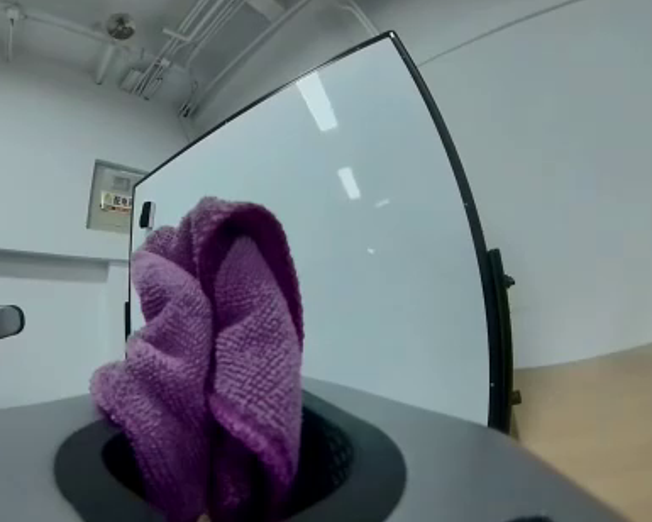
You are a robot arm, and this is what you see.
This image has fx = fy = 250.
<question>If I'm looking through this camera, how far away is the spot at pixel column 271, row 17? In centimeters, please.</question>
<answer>Roughly 141.9 cm.</answer>
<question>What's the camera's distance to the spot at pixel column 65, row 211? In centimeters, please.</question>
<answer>Roughly 101.2 cm.</answer>
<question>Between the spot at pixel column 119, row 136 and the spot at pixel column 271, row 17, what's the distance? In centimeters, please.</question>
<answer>Roughly 149.7 cm.</answer>
